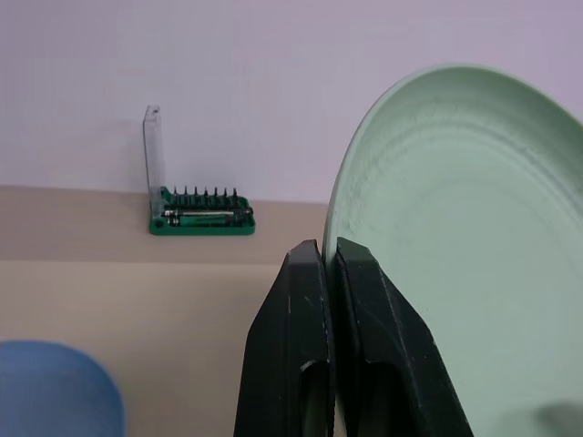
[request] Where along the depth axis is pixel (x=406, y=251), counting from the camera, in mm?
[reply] 130 millimeters
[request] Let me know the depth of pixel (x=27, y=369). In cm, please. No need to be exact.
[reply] 27 centimeters
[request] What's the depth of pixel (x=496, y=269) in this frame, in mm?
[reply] 147 millimeters
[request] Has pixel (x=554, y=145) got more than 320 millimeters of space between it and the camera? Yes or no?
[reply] no
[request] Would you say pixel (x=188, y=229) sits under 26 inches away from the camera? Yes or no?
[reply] yes
